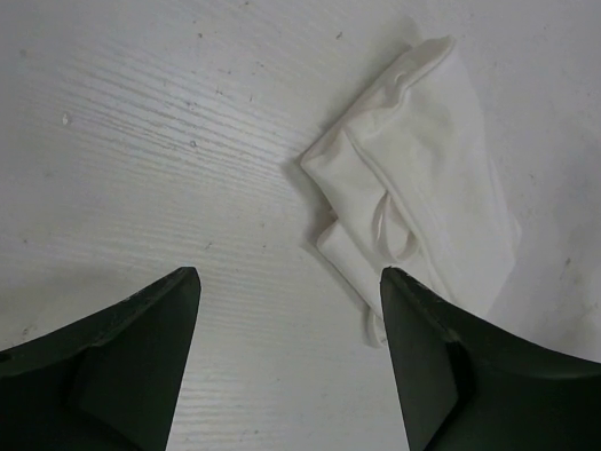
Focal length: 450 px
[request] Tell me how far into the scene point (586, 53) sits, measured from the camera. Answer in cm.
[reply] Close to 40.5 cm.
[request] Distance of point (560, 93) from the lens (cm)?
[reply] Around 38.2 cm.
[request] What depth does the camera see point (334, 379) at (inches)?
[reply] Looks like 10.1 in.
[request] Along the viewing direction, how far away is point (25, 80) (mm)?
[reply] 154 mm from the camera.
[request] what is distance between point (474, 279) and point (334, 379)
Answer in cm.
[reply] Roughly 11.9 cm in a straight line.
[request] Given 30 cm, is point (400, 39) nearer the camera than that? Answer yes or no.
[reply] Yes
